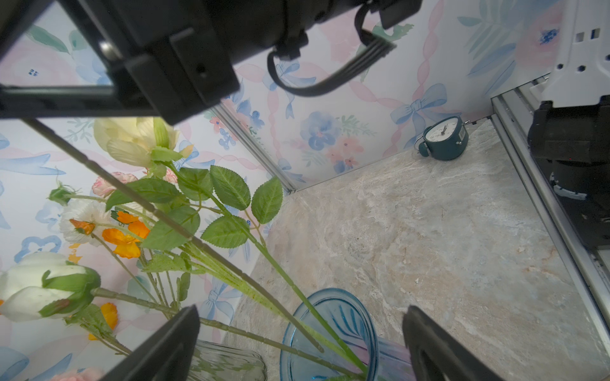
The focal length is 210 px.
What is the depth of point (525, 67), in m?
0.477
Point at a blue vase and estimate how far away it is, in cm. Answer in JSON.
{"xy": [344, 304], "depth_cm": 21.4}
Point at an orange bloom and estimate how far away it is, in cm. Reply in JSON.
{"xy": [109, 308], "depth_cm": 47.0}
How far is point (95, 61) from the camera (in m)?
0.555
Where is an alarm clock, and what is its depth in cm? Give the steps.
Position in the image: (445, 137)
Endpoints: (434, 124), (450, 159)
Span in the image = √((450 − 434)² + (159 − 124)²) = 38 px
Actual span ≈ 9.3 cm
Distance = focal length × actual span / span in the image = 210 × 9.3 / 38 = 51.4 cm
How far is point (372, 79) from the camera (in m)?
0.579
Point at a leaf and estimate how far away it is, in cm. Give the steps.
Position in the image: (232, 189)
Endpoints: (212, 180), (250, 196)
Span in the image = √((250 − 212)² + (196 − 180)²) = 41 px
Actual span ≈ 4.3 cm
Distance = focal length × actual span / span in the image = 210 × 4.3 / 41 = 22.0 cm
